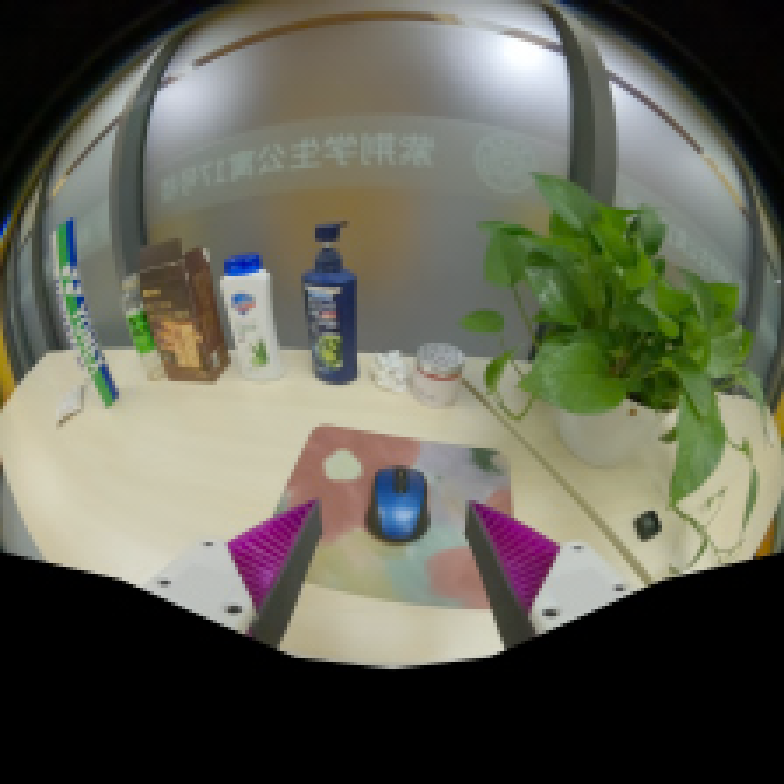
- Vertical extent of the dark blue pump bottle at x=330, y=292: 21.9 centimetres
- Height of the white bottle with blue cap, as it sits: 19.7 centimetres
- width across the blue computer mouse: 5.4 centimetres
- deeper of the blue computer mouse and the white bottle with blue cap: The white bottle with blue cap
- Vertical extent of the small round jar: 6.9 centimetres
